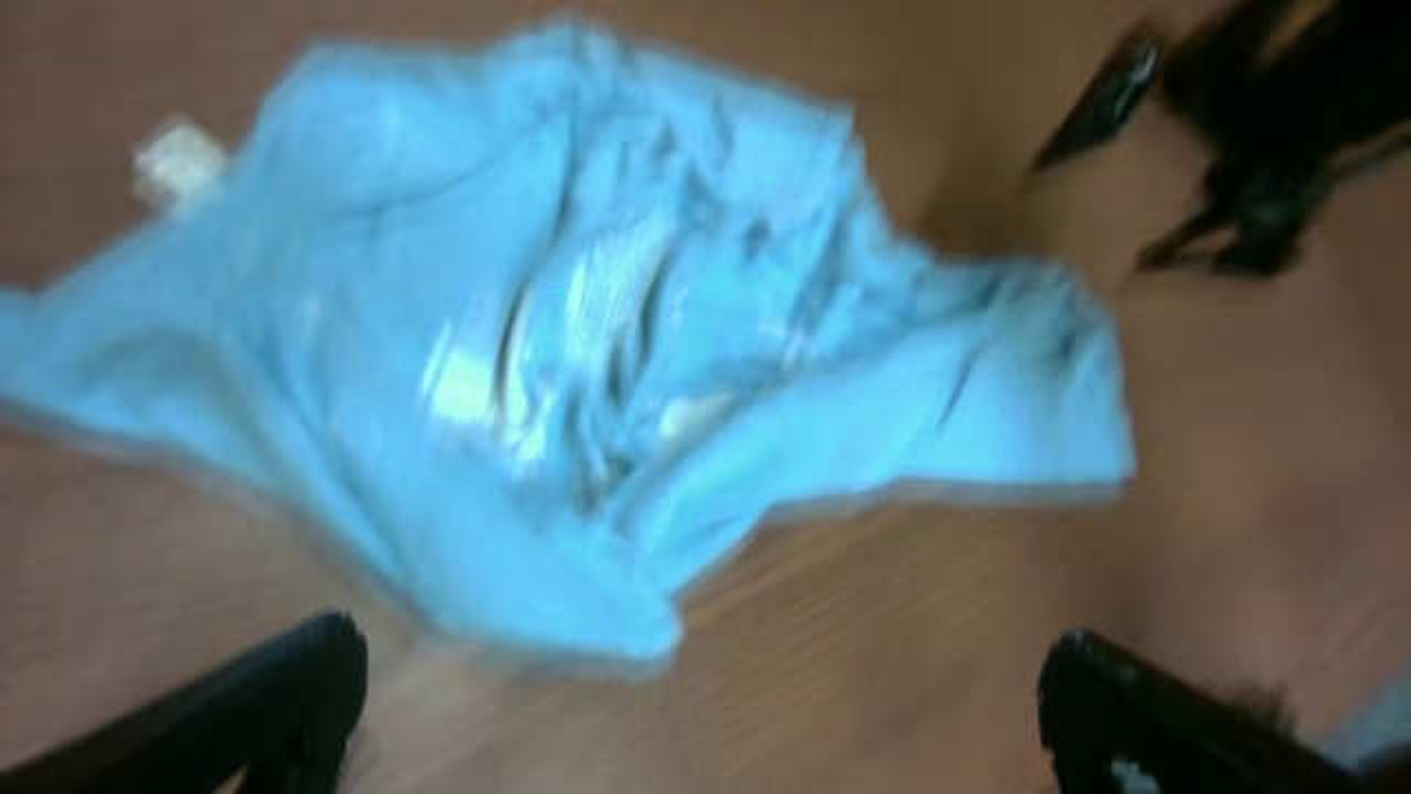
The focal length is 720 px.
**Question:** Would the small white sewn-in label go between two walls 2.2 cm apart?
A) No B) Yes
**Answer:** A) No

**Question:** Find the depth of the fabric.
A) 35.5 cm B) 16.5 cm
**Answer:** A) 35.5 cm

**Question:** Please tell me the depth of the small white sewn-in label as seen from the camera.
A) 16.3 cm B) 55.4 cm C) 8.9 cm D) 30.1 cm
**Answer:** D) 30.1 cm

